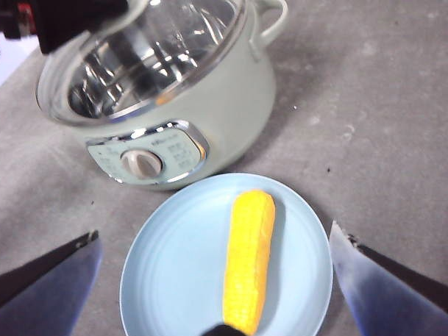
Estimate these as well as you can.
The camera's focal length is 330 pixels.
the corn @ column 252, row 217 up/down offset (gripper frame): down: 2.8 in
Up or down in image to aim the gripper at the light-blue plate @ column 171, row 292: down
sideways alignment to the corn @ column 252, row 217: right: 1.2 in
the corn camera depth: 11.8 in
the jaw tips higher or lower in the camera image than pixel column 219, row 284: higher
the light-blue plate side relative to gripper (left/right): left
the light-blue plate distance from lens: 12.8 in
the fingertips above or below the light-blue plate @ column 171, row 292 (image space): above
